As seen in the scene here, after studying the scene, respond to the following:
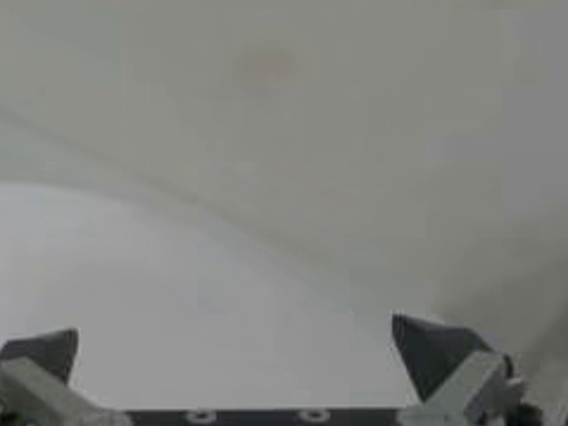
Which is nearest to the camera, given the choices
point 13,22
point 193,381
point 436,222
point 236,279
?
point 193,381

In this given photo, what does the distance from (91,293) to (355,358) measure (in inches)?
7.34

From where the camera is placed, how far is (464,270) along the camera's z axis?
0.792 meters

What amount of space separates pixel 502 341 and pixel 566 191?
0.161 metres

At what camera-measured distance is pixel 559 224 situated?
0.793m

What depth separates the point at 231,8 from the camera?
703 millimetres

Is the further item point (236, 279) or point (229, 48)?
point (229, 48)

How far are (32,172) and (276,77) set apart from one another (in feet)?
0.818

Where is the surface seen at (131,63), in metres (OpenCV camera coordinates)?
(-0.141, -0.138, 0.703)

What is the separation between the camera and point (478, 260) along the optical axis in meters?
0.792

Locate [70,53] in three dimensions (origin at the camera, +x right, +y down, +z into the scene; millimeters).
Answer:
(-197, -146, 693)

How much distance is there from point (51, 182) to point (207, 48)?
205mm

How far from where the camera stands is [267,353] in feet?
1.559

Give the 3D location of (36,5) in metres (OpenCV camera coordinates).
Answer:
(-0.225, -0.187, 0.680)

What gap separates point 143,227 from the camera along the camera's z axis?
521 mm

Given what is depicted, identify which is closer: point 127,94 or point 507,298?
point 127,94

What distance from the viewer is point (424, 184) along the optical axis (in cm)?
76.6

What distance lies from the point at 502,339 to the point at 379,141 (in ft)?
0.781

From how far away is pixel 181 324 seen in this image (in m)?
0.455

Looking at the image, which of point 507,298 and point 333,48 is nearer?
point 333,48

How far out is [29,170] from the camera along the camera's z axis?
59.2 centimetres

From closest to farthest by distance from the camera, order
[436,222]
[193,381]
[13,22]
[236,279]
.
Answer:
1. [193,381]
2. [236,279]
3. [13,22]
4. [436,222]

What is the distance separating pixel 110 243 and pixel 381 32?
1.182ft
